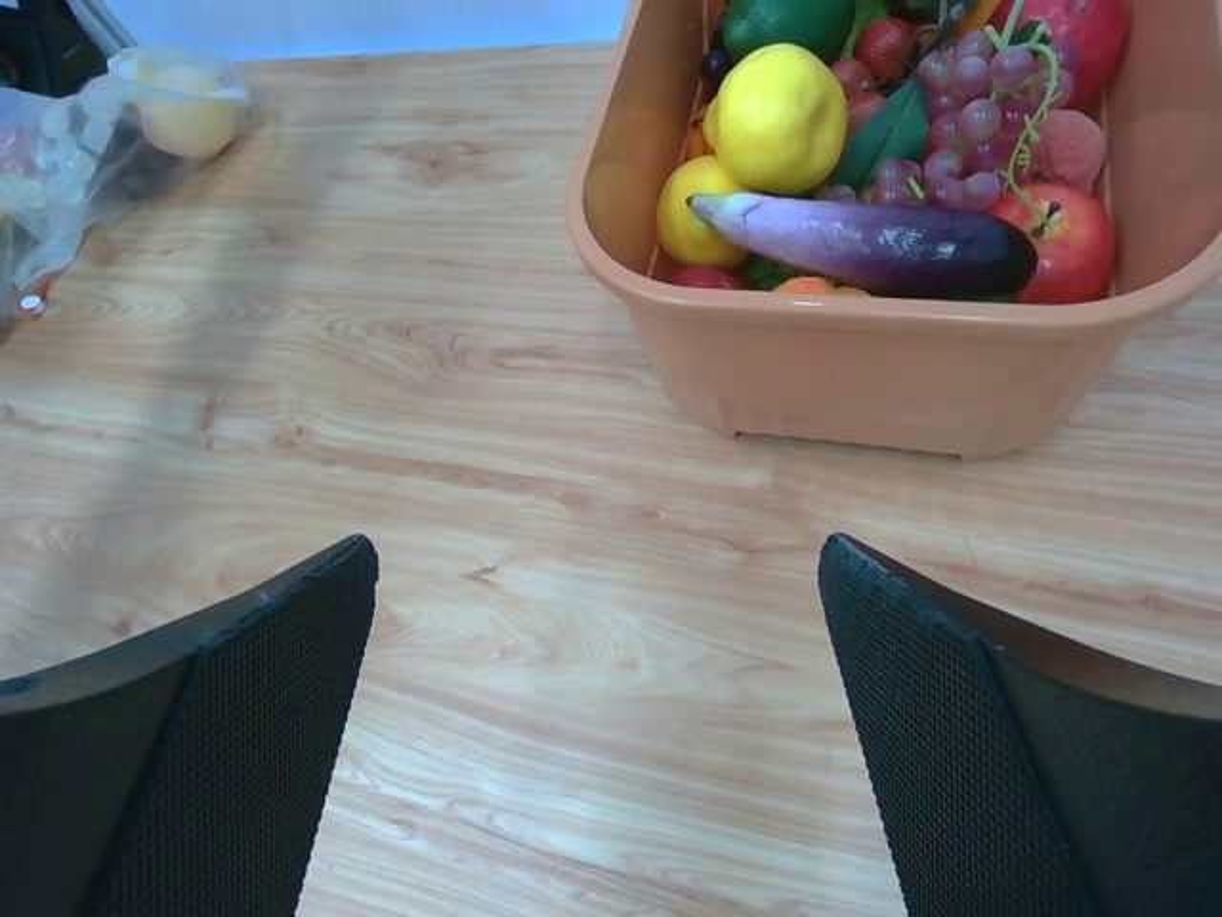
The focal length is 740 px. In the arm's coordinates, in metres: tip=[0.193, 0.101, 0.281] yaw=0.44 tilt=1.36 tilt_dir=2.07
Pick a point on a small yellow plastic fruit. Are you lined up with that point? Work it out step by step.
Small yellow plastic fruit: pixel (690, 239)
Spot straight below the gripper: (722, 733)
Gap right in the picture: about 0.007 m (as if seen from straight overhead; perspective puts the point's pixel left of the landing spot)
Gap up in the picture: about 0.250 m
Picture right, in the arm's axes = (cos(yaw), sin(yaw)) = (cos(0.44), sin(0.44)) = (0.905, 0.426)
Picture up, in the arm's axes = (-sin(yaw), cos(yaw)) = (-0.426, 0.905)
Move = gap right * picture right + gap up * picture up = 0.007 * (0.905, 0.426) + 0.250 * (-0.426, 0.905) = (-0.100, 0.229) m
New position = tip + move = (0.193, 0.101) + (-0.100, 0.229) = (0.093, 0.330) m
Distance to move = sqrt((-0.100)^2 + 0.229^2) = 0.250 m
Lined up (within 0.02 m)? 0.250 >= 0.02, so no
